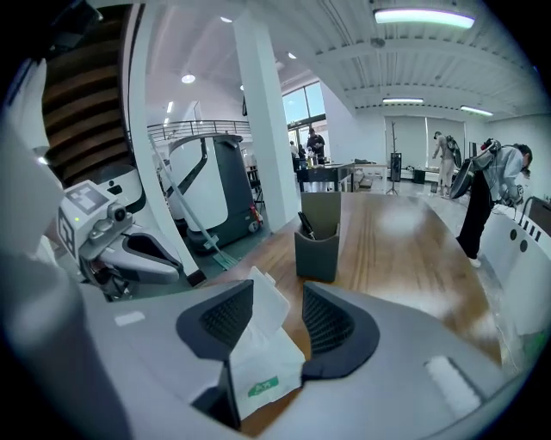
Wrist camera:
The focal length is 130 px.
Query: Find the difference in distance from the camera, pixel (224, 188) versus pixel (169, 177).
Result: 51.1 cm.
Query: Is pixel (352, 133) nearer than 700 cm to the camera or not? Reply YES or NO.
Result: YES.
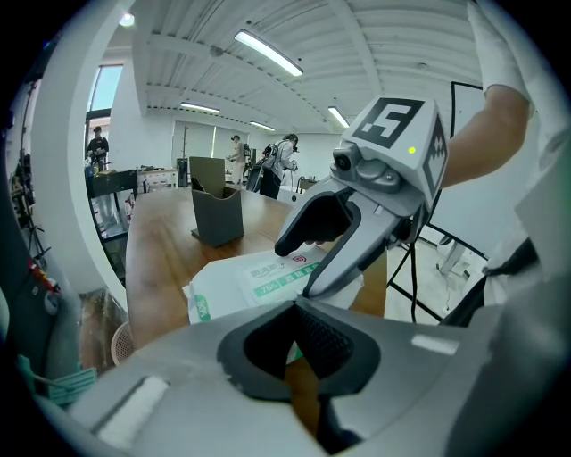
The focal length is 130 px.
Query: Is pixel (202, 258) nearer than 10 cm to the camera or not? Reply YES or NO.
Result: NO.
